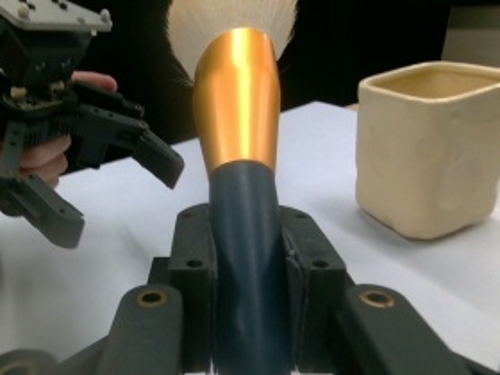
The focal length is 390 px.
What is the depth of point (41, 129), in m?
0.24
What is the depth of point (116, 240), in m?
0.36
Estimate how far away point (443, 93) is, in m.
0.30
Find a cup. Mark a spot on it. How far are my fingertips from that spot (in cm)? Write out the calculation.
Where the fingertips would meet: at (237, 236), depth ≈ 11.2 cm
Cup: at (440, 106), depth ≈ 23.1 cm
Ahead = object depth − fingertip depth = 23.1 − 11.2 = 11.9 cm
Right of the fingertips ≈ 13.1 cm
Down from the fingertips ≈ -7.1 cm
Distance = √(ahead² + right² + down²) = √(11.9² + 13.1² + (-7.1)²) = 19.1 cm
